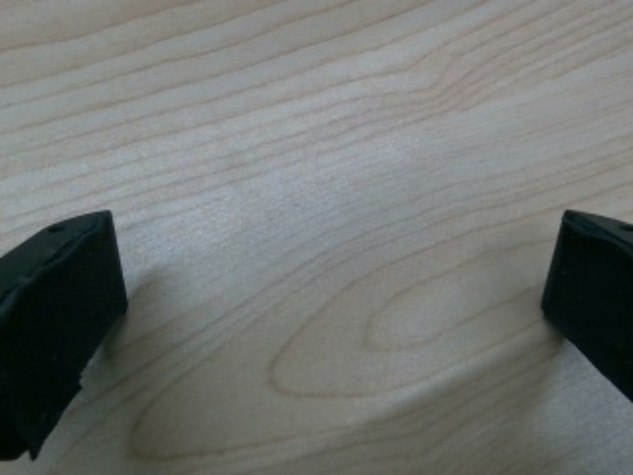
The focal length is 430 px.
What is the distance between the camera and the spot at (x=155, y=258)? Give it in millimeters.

100 mm

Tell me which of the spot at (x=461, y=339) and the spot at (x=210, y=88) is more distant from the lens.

The spot at (x=210, y=88)

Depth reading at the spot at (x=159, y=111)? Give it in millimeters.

115 mm

